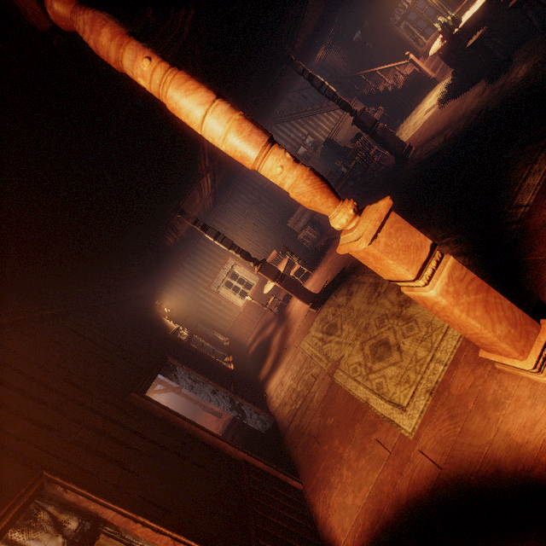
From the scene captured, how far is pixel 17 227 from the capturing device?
7.98 feet

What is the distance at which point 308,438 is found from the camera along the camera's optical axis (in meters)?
3.76

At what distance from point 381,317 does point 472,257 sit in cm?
134

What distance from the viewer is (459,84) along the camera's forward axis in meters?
6.83

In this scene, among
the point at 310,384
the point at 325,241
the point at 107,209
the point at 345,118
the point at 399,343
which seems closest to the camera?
the point at 399,343

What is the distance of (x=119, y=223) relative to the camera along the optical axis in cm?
418

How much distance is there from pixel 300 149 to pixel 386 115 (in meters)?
3.32

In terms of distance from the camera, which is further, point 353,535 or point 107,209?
point 107,209

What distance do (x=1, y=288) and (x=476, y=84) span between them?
8863 millimetres

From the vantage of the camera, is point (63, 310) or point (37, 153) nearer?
point (37, 153)

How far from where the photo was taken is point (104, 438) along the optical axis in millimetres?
2277

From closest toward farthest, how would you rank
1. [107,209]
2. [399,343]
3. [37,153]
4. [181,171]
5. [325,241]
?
[37,153]
[399,343]
[107,209]
[181,171]
[325,241]

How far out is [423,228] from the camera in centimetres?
427

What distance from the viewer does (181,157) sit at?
4781 millimetres

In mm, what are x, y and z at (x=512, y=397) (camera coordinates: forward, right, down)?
(1981, 1737, 901)

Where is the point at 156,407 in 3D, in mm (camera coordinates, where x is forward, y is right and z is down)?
(3012, -1285, 1482)

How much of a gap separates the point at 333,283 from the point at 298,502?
13.7 feet

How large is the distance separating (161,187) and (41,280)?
2365 millimetres

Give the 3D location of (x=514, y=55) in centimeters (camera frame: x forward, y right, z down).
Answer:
(515, 455, -411)

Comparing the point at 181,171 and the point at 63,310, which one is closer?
the point at 63,310

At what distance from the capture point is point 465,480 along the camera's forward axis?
1933 millimetres

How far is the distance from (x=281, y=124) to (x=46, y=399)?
10.6 meters

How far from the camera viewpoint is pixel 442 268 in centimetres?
174
